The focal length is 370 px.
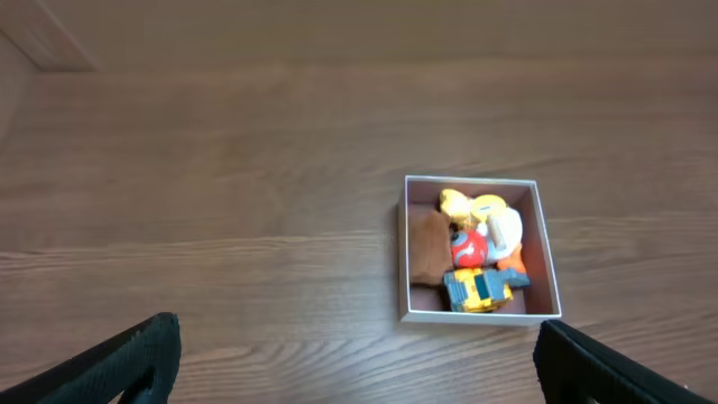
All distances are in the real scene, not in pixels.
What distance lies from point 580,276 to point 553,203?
125 mm

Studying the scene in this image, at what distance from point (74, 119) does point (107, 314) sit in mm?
374

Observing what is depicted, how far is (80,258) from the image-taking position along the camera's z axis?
0.547m

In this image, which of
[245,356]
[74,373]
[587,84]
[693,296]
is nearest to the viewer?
[74,373]

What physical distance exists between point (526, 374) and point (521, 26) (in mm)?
611

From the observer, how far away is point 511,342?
0.519 metres

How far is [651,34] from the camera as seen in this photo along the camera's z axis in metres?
0.729

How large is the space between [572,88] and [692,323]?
1.493ft

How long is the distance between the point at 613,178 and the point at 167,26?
833 mm

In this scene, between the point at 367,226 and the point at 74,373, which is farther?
the point at 367,226

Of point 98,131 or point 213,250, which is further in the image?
point 98,131

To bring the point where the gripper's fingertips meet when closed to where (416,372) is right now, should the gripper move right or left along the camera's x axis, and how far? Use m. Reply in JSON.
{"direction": "right", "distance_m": 0.077}

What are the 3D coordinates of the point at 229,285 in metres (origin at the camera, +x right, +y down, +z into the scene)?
(-0.196, 0.122, 0.539)

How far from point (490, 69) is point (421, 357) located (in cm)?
56.7

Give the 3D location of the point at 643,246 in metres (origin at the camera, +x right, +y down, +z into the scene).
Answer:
(0.459, 0.070, 0.587)

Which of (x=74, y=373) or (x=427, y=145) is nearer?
(x=74, y=373)

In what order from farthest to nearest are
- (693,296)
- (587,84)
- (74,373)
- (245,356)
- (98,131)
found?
(587,84) > (98,131) > (693,296) > (245,356) > (74,373)

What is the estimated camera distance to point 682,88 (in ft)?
2.403

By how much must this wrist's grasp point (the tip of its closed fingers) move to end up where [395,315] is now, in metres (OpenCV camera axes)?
(0.050, 0.130, 0.435)

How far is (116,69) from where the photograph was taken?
70.6 centimetres

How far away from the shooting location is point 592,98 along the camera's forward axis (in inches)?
28.07

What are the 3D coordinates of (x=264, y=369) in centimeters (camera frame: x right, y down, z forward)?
(-13.3, 22.7, 49.4)

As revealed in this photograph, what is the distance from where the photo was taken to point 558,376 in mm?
86

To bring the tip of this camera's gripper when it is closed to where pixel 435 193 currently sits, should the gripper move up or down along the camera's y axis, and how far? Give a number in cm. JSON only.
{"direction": "up", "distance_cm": 4.8}

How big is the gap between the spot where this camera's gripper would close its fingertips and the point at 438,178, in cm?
44.9

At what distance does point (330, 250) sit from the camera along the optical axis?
567mm

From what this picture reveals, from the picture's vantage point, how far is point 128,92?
26.81 inches
